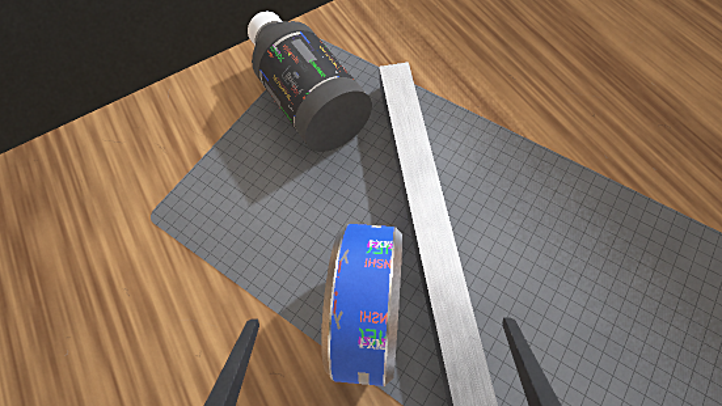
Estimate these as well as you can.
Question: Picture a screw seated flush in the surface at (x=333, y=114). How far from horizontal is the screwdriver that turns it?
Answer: about 0°

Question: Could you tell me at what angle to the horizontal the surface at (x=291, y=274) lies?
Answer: about 0°

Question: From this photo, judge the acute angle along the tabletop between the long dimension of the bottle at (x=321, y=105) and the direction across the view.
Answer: about 56°

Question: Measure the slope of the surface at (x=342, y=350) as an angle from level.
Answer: about 41°

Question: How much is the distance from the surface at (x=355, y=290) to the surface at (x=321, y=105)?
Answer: about 13.3 cm

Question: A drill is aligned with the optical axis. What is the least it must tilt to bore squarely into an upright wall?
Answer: about 66°

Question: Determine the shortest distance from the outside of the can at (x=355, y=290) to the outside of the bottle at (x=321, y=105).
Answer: about 7.9 cm

